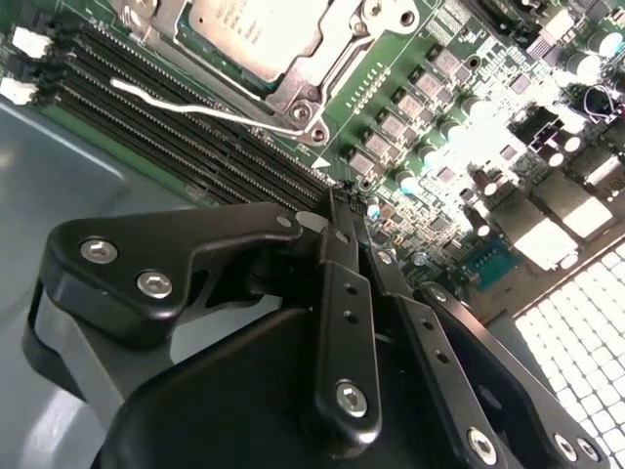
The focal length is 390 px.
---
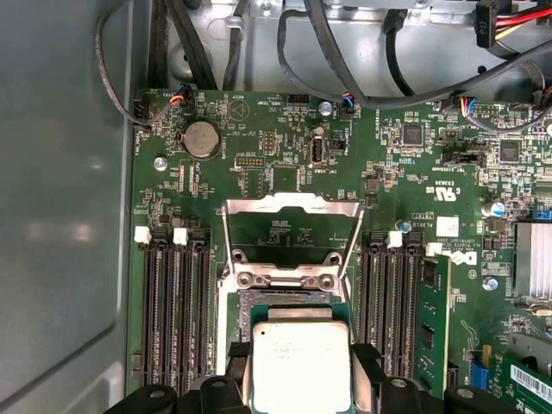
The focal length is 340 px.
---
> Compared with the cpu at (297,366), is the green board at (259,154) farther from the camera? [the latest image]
yes
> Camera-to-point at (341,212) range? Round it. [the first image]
I'd estimate 0.14 m.
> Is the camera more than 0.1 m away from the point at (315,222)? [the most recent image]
yes
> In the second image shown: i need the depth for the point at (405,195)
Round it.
Its depth is about 0.20 m.
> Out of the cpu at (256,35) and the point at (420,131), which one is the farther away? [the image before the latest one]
I think the point at (420,131).
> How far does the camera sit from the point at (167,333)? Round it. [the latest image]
I'd say 0.19 m.
